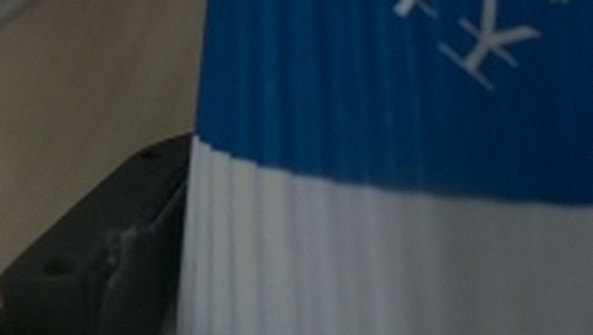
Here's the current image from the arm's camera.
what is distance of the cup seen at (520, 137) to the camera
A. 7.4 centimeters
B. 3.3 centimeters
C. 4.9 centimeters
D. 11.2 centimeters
C.
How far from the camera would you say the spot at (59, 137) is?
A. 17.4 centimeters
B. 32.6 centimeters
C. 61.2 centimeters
A.
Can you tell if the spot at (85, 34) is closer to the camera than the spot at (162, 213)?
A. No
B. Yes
A.
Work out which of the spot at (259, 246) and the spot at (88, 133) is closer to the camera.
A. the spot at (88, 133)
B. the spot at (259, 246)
B.
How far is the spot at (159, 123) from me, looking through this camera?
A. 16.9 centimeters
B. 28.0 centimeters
A.
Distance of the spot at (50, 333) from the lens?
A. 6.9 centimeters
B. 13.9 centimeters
A.
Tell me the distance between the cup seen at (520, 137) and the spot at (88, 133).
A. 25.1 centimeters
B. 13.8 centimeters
B.
